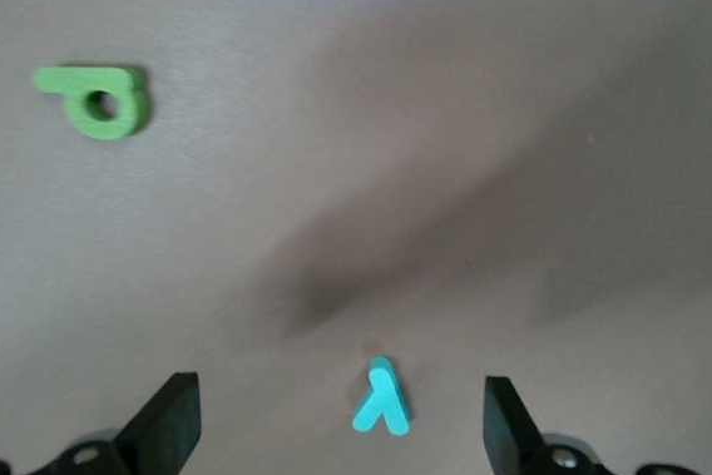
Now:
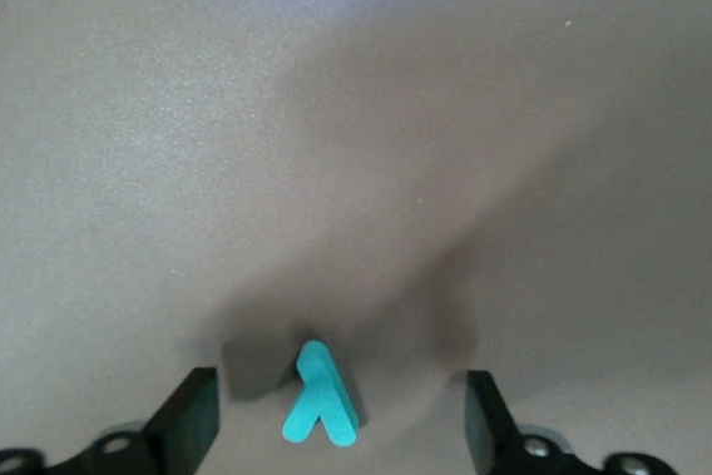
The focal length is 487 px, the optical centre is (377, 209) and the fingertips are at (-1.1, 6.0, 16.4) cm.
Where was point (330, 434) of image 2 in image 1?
[389, 425]
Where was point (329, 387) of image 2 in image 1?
[391, 392]
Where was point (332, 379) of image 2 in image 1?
[394, 385]
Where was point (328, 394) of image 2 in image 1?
[390, 397]
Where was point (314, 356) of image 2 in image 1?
[382, 370]
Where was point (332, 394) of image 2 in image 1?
[393, 396]
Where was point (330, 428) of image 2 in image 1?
[389, 421]
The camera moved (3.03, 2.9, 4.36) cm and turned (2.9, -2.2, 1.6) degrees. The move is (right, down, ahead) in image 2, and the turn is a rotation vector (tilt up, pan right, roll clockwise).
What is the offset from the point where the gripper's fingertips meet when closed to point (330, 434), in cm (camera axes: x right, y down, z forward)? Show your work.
In image 1: (389, 425)
Lens distortion: small
Without the rotation = (389, 425) rotated by (-2.9, 2.2, -1.6) degrees = (415, 455)
Shift in x = 415 - 330 = 85 px
Pixels from centre = 415 - 377 = 38 px
Depth = (focal length · move right - pixels from centre · move ahead) / shift = (487 · 3.03 - 38 · 4.36) / 85 = (1475.61 - 165.68) / 85 = 1309.93 / 85 = 15.4 cm
Right of the camera = (x - centre x) · depth / focal length = (330 - 377) · 15.4 / 487 = -1.5 cm
Down from the camera = (y - centre y) · depth / focal length = (434 - 209) · 15.4 / 487 = 7.1 cm
Offset = (right, down, depth) - fingertips = (-1.5, 7.1, 15.4) - (-1.1, 6.0, 16.4) = (-0.4, 1.1, -1.0) cm
Would the fingertips close on that exact spot? maybe
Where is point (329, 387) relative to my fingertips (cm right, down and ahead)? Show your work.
In image 1: (391, 392)
Lens distortion: small
Without the rotation = (391, 392) rotated by (-2.9, 2.2, -1.6) degrees = (416, 420)
Shift in x = 416 - 329 = 87 px
Pixels from centre = 416 - 377 = 39 px
Depth = (focal length · move right - pixels from centre · move ahead) / shift = (487 · 3.03 - 39 · 4.36) / 87 = (1475.61 - 170.04) / 87 = 1305.57 / 87 = 15.0 cm
Right of the camera = (x - centre x) · depth / focal length = (329 - 377) · 15.0 / 487 = -1.5 cm
Down from the camera = (y - centre y) · depth / focal length = (387 - 209) · 15.0 / 487 = 5.5 cm
Offset = (right, down, depth) - fingertips = (-1.5, 5.5, 15.0) - (-1.1, 6.0, 16.4) = (-0.4, -0.5, -1.4) cm
Would the fingertips close on that exact spot? yes
